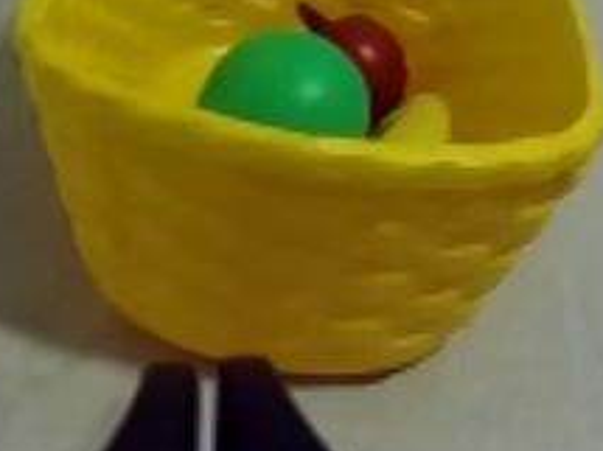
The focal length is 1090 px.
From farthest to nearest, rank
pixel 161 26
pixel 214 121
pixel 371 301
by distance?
pixel 161 26 → pixel 371 301 → pixel 214 121

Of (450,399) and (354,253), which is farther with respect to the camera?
(450,399)

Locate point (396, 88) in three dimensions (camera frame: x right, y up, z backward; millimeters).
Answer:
(43, 61, -481)

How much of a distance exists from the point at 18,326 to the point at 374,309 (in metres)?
0.131

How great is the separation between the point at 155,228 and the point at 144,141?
3.9 centimetres

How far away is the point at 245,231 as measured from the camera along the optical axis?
32.7 cm

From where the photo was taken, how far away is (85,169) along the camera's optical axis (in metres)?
0.335

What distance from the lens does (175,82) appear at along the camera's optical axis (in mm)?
498

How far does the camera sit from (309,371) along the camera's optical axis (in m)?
0.383

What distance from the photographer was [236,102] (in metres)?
0.422

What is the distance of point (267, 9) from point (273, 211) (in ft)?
0.739

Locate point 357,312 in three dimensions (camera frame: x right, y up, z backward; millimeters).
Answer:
(18, -28, -356)

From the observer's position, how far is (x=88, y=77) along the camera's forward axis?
30.2 centimetres

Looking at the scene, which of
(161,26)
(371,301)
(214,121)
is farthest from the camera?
(161,26)

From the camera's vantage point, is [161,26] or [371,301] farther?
[161,26]

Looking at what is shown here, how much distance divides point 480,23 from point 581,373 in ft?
0.529

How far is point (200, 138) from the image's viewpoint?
0.988 feet

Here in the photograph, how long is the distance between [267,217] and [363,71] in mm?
167

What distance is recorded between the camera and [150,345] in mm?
389

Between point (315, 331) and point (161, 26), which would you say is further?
point (161, 26)

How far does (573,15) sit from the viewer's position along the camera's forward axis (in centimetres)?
37.6

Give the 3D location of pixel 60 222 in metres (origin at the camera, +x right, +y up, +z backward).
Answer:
(-0.097, 0.001, -0.433)

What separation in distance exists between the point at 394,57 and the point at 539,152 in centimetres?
17.1
